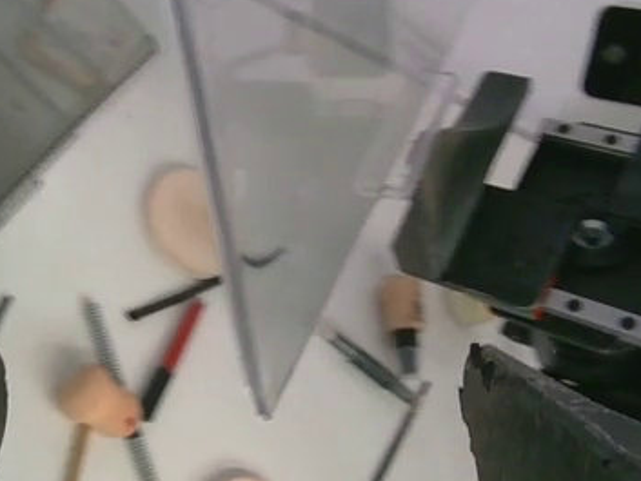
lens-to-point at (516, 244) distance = 0.319m
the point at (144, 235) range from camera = 0.573m
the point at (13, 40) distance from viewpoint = 0.493m
